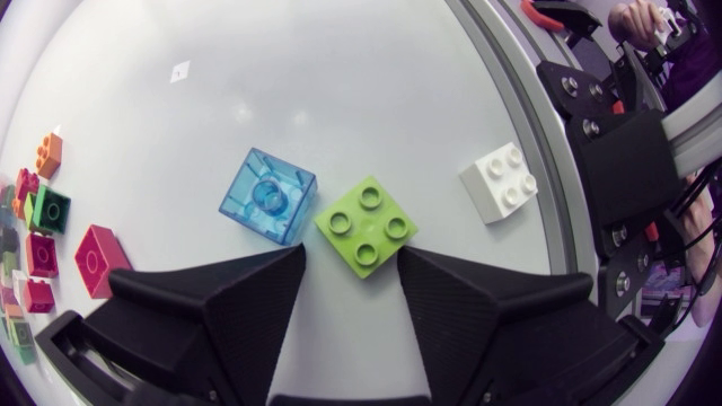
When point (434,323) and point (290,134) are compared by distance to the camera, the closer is point (434,323).
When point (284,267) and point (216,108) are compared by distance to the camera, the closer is point (284,267).
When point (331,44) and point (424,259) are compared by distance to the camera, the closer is point (424,259).
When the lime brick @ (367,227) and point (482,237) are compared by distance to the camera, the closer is the lime brick @ (367,227).
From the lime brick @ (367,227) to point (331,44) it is 12.4 cm.
